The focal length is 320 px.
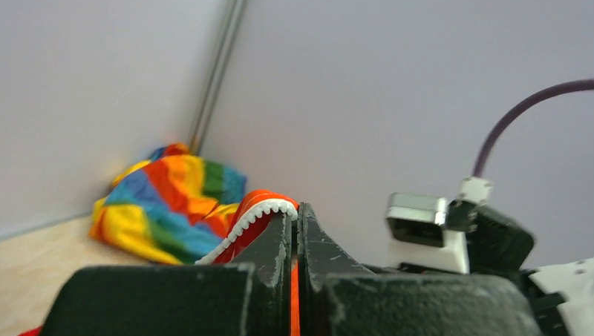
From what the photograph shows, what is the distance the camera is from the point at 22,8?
39.8cm

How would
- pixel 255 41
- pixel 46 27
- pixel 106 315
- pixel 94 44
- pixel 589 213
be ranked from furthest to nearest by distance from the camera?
pixel 255 41 → pixel 589 213 → pixel 94 44 → pixel 46 27 → pixel 106 315

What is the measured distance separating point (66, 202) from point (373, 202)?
0.60m

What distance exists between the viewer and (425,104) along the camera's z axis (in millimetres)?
645

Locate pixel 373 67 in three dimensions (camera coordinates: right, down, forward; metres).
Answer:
(0.161, -0.211, 0.670)

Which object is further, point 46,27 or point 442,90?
point 442,90

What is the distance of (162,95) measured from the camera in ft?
2.19

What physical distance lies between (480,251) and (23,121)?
59.5 cm

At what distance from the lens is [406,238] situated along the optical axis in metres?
0.25

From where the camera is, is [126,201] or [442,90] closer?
[126,201]

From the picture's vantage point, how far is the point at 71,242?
50.0 centimetres

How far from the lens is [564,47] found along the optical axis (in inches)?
21.54

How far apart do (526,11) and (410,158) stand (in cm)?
32.5

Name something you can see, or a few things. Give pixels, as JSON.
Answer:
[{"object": "orange-red strip", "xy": [295, 287]}]

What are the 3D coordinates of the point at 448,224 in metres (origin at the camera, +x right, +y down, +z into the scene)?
(0.107, 0.040, 0.227)

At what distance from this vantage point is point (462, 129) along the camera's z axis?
2.058 ft

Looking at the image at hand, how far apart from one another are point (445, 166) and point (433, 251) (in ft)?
1.49

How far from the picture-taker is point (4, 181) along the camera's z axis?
0.46 metres
